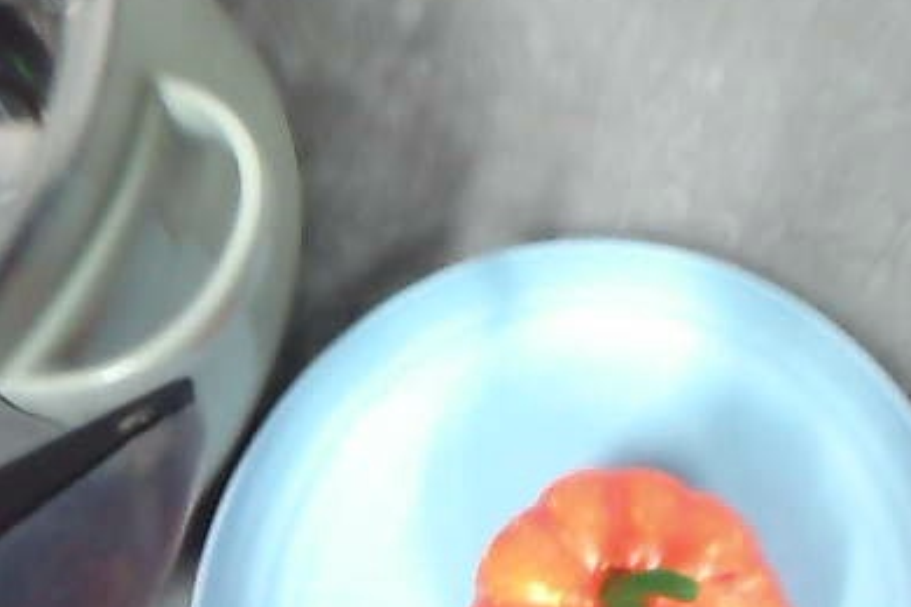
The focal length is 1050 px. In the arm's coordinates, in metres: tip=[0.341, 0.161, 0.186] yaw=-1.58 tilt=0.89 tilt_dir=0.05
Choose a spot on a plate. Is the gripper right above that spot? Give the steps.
Plate: pixel (526, 365)
Where the gripper would land: (608, 574)
Error right in the image: about -0.026 m
Error up in the image: about 0.069 m
Image right, in the arm's axes = (cos(yaw), sin(yaw)) = (cos(-1.58), sin(-1.58)) = (-0.009, -1.000)
Image up, in the arm's axes = (-sin(yaw), cos(yaw)) = (1.000, -0.009)
Move = error right * image right + error up * image up = -0.026 * (-0.009, -1.000) + 0.069 * (1.000, -0.009) = (0.069, 0.025) m
Goal = tip + move = (0.341, 0.161) + (0.069, 0.025) = (0.410, 0.186) m
Length of the move = sqrt(0.069^2 + 0.025^2) = 0.073 m
Lined up (within 0.02 m)? 0.073 >= 0.02, so no
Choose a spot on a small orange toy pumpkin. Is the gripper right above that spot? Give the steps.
Small orange toy pumpkin: pixel (631, 580)
Where the gripper would land: (608, 574)
Error right in the image: about 0.005 m
Error up in the image: about -0.002 m
Image right, in the arm's axes = (cos(yaw), sin(yaw)) = (cos(-1.58), sin(-1.58)) = (-0.009, -1.000)
Image up, in the arm's axes = (-sin(yaw), cos(yaw)) = (1.000, -0.009)
Move = error right * image right + error up * image up = 0.005 * (-0.009, -1.000) + (-0.002) * (1.000, -0.009) = (-0.002, -0.005) m
Goal = tip + move = (0.341, 0.161) + (-0.002, -0.005) = (0.339, 0.156) m
Length of the move = sqrt((-0.002)^2 + (-0.005)^2) = 0.005 m
Lined up (within 0.02 m)? 0.005 < 0.02, so yes
